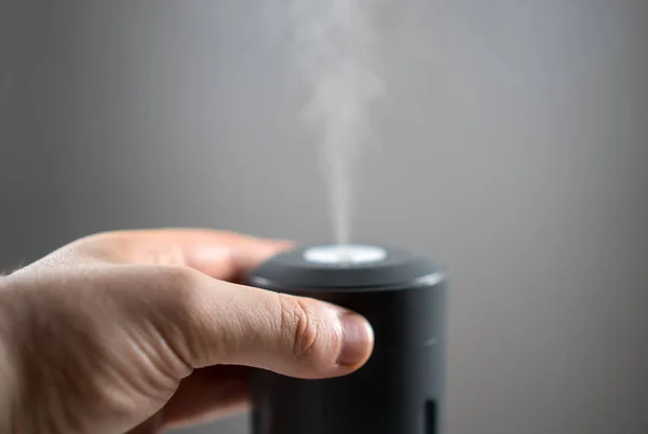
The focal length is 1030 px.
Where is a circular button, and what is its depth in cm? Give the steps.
Position in the image: (345, 255)
Opposite edges: (304, 255), (386, 254)
Size in pixels = sqrt((386 - 304)**2 + (255 - 254)**2) = 82 px
Physical size ~ 3.0 cm
Distance = focal length * physical size / size in pixels = 1030 * 3.0 / 82 = 37.7 cm
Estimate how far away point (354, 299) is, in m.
0.344
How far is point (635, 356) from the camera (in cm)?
55.2
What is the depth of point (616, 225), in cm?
54.2
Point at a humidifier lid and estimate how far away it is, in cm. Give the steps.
Position in the image: (346, 268)
Opposite edges: (255, 270), (439, 268)
Size in pixels = sqrt((439 - 255)**2 + (270 - 268)**2) = 184 px
Physical size ~ 6.3 cm
Distance = focal length * physical size / size in pixels = 1030 * 6.3 / 184 = 35.3 cm
